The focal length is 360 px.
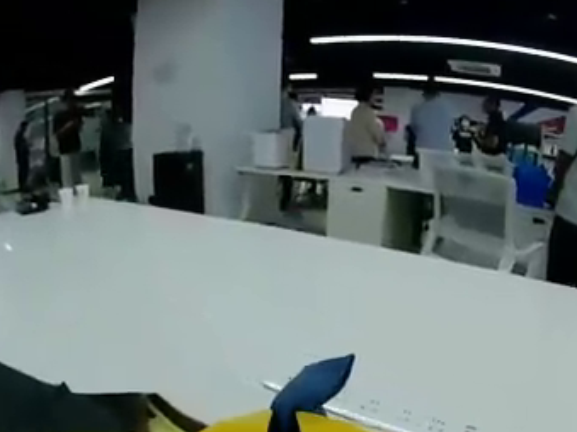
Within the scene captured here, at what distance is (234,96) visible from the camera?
2947 millimetres

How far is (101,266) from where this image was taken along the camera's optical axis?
0.75 m

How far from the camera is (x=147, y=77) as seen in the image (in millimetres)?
2993

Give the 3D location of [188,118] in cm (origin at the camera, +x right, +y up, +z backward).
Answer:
(-82.7, 82.9, -284.8)

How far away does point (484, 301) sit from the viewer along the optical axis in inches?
24.30

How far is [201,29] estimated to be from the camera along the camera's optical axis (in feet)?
8.67

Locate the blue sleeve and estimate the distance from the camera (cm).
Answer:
[297,403], 12.1 cm

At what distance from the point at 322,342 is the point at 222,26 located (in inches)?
112.23

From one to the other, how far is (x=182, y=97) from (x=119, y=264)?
2408mm

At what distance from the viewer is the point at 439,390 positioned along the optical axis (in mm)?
384

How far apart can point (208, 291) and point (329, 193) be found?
177.9 cm

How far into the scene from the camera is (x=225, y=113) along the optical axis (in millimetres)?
2886

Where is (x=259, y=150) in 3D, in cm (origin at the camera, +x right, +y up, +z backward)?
(-21.6, 49.5, -267.4)

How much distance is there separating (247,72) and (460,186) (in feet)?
7.23

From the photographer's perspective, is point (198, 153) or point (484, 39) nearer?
point (198, 153)

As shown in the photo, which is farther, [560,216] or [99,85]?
[99,85]

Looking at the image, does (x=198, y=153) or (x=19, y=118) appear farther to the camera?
(x=19, y=118)

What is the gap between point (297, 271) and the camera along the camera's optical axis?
2.488 ft
